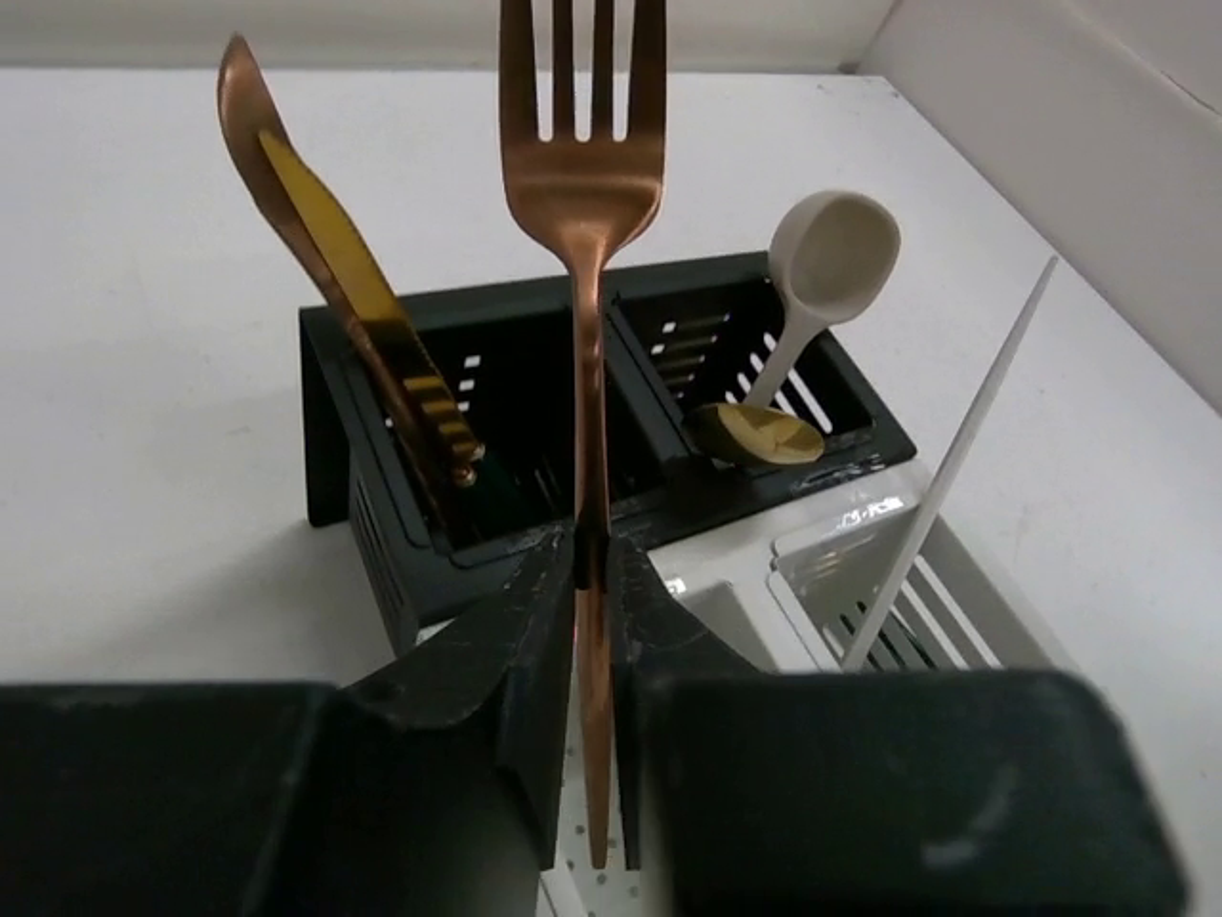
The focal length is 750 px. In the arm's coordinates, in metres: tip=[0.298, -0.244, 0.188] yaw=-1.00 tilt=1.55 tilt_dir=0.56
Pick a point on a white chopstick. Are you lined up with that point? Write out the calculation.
White chopstick: at (951, 461)
Where the gripper would land if it went straight down: (587, 550)
Offset right in the image ≈ 0.137 m
Offset up in the image ≈ 0.078 m
Image right, in the arm's axes = (cos(yaw), sin(yaw)) = (cos(-1.00), sin(-1.00)) = (0.540, -0.841)
Image up, in the arm's axes = (-sin(yaw), cos(yaw)) = (0.841, 0.540)
Move = offset right × image right + offset up × image up = 0.137 × (0.540, -0.841) + 0.078 × (0.841, 0.540) = (0.140, -0.073) m
Goal = tip + move = (0.298, -0.244) + (0.140, -0.073) = (0.438, -0.317) m
Distance to move = √(0.140² + (-0.073)²) = 0.158 m
Lined up (within 0.02 m)? 0.158 ≥ 0.02, so no
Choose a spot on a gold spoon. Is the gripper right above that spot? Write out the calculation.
Gold spoon: at (760, 434)
Where the gripper would land if it went straight down: (587, 550)
Offset right in the image ≈ 0.056 m
Offset up in the image ≈ 0.060 m
Image right, in the arm's axes = (cos(yaw), sin(yaw)) = (cos(-1.00), sin(-1.00)) = (0.540, -0.841)
Image up, in the arm's axes = (-sin(yaw), cos(yaw)) = (0.841, 0.540)
Move = offset right × image right + offset up × image up = 0.056 × (0.540, -0.841) + 0.060 × (0.841, 0.540) = (0.081, -0.015) m
Goal = tip + move = (0.298, -0.244) + (0.081, -0.015) = (0.379, -0.259) m
Distance to move = √(0.081² + (-0.015)²) = 0.082 m
Lined up (within 0.02 m)? 0.082 ≥ 0.02, so no
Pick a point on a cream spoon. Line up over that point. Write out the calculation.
Cream spoon: at (833, 258)
Where the gripper would land if it went straight down: (587, 550)
Offset right in the image ≈ 0.093 m
Offset up in the image ≈ 0.147 m
Image right, in the arm's axes = (cos(yaw), sin(yaw)) = (cos(-1.00), sin(-1.00)) = (0.540, -0.841)
Image up, in the arm's axes = (-sin(yaw), cos(yaw)) = (0.841, 0.540)
Move = offset right × image right + offset up × image up = 0.093 × (0.540, -0.841) + 0.147 × (0.841, 0.540) = (0.174, 0.001) m
Goal = tip + move = (0.298, -0.244) + (0.174, 0.001) = (0.472, -0.243) m
Distance to move = √(0.174² + 0.001²) = 0.174 m
Lined up before the move (within 0.02 m)? 0.174 ≥ 0.02, so no
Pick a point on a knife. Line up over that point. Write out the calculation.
Knife: at (337, 249)
Where the gripper would land if it went straight down: (587, 550)
Offset right in the image ≈ -0.067 m
Offset up in the image ≈ 0.087 m
Image right, in the arm's axes = (cos(yaw), sin(yaw)) = (cos(-1.00), sin(-1.00)) = (0.540, -0.841)
Image up, in the arm's axes = (-sin(yaw), cos(yaw)) = (0.841, 0.540)
Move = offset right × image right + offset up × image up = -0.067 × (0.540, -0.841) + 0.087 × (0.841, 0.540) = (0.037, 0.103) m
Goal = tip + move = (0.298, -0.244) + (0.037, 0.103) = (0.335, -0.141) m
Distance to move = √(0.037² + 0.103²) = 0.109 m
Lined up before the move (within 0.02 m)? 0.109 ≥ 0.02, so no
